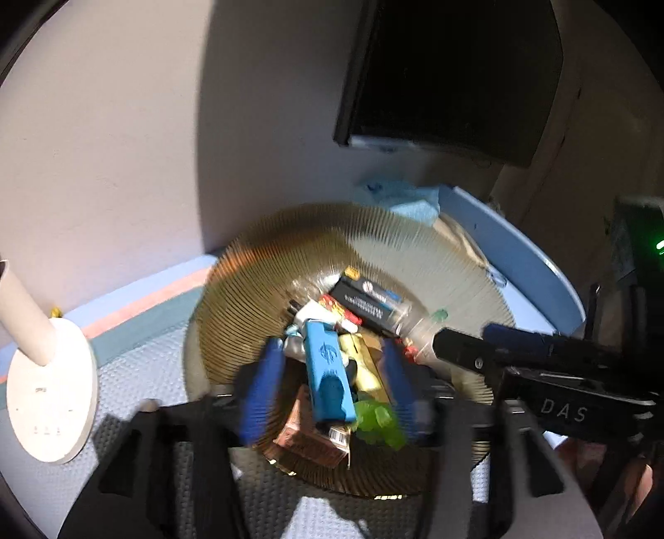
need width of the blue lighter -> 0.025 metres
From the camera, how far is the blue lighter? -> 0.150 metres
